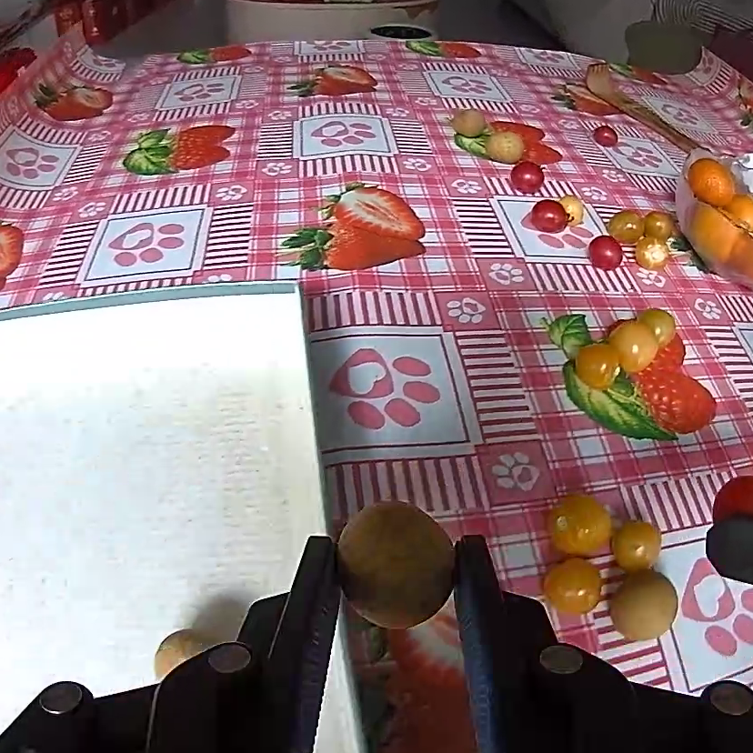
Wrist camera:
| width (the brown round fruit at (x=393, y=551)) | 1 in |
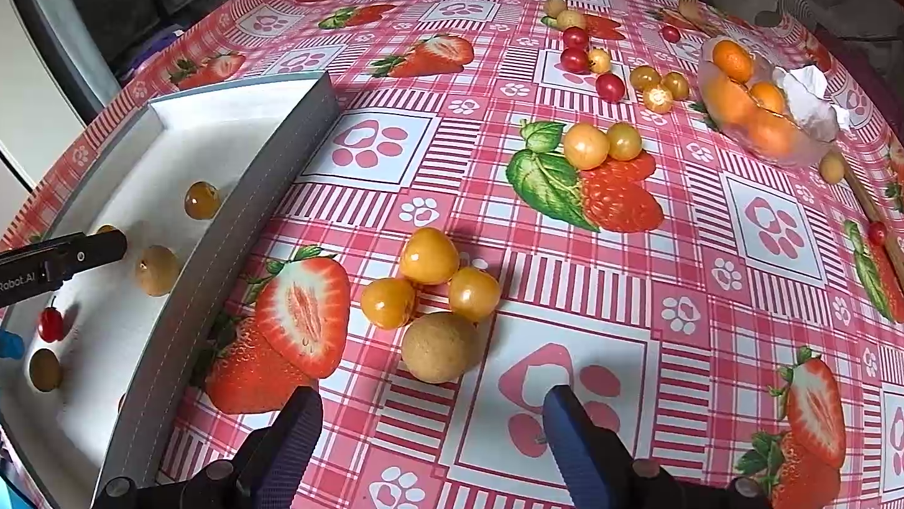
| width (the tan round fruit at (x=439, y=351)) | 1 in |
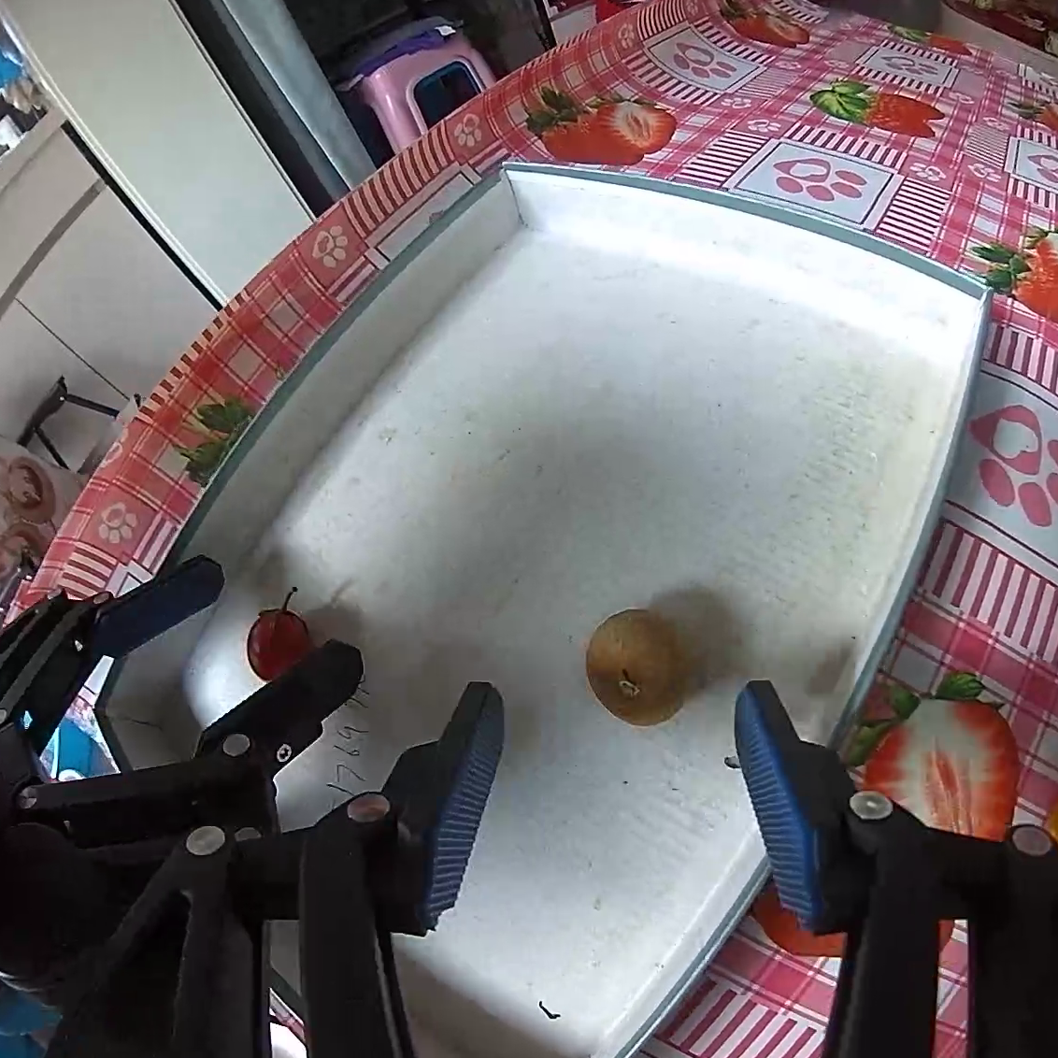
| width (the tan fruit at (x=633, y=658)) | 1 in |
